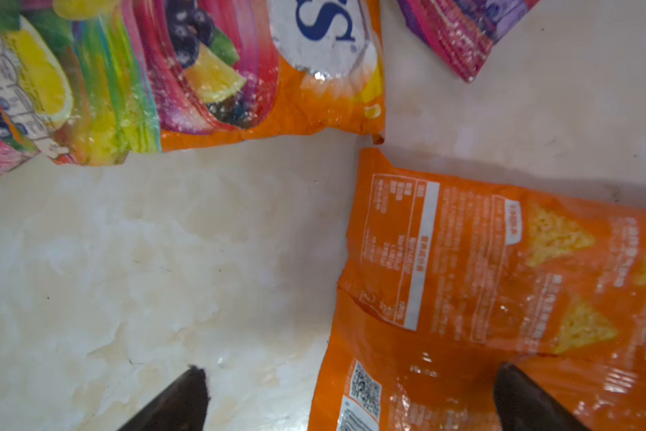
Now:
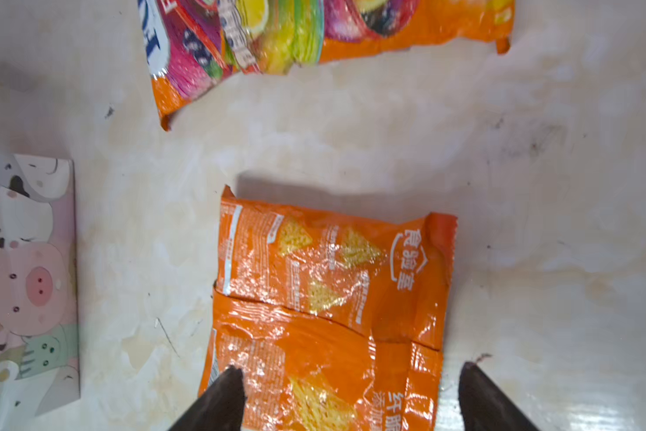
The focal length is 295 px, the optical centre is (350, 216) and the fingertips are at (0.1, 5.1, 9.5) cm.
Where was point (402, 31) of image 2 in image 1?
[263, 124]
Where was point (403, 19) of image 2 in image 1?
[261, 112]
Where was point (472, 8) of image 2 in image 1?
[339, 102]
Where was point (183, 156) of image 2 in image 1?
out of view
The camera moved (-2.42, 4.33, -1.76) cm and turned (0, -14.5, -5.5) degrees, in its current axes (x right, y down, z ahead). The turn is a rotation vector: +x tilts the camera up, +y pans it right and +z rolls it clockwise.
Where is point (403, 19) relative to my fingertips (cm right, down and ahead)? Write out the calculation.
Match in image 1: (261, 112)
Lens distortion: small, but non-square pixels can throw off triangulation
Depth by eye: about 13.0 cm
Right of the camera: about 2.4 cm
Down from the camera: about -8.1 cm
From the fingertips = (right, down, depth) - fingertips = (2.4, -8.1, 13.0) - (0.1, 5.1, 9.5) = (2.3, -13.2, 3.5) cm
Between the fingers? no
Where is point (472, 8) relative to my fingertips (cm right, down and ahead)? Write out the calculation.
Match in image 1: (339, 102)
Lens distortion: small, but non-square pixels can throw off triangulation
Depth by eye: about 12.5 cm
Right of the camera: about 5.2 cm
Down from the camera: about -8.2 cm
From the fingertips = (right, down, depth) - fingertips = (5.2, -8.2, 12.5) - (0.1, 5.1, 9.5) = (5.1, -13.3, 3.0) cm
Between the fingers? no
